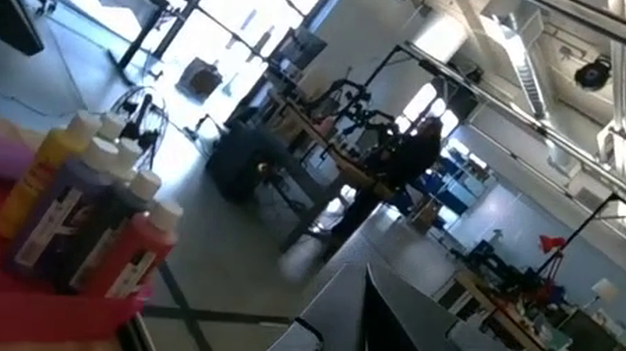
Give me the longest visible dimension of the large purple bottle. [inches] A rough figure will do.
6 in

